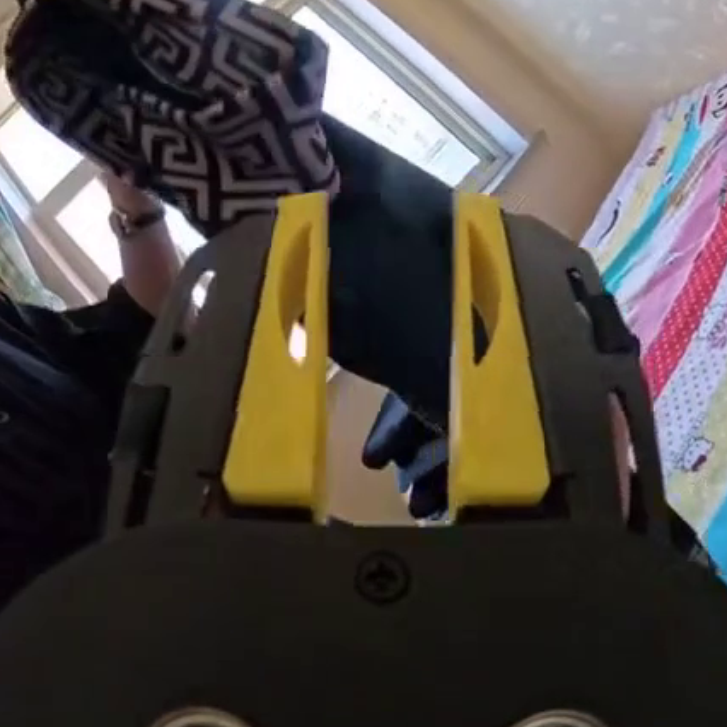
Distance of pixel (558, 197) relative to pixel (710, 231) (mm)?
1094 mm.
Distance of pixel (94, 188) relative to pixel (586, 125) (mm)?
2240 mm.
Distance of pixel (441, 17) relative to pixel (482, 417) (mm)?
2280 mm.
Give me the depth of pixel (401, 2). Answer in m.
1.715 m.
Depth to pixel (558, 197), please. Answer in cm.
184.2 cm.
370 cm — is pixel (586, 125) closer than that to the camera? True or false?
True.
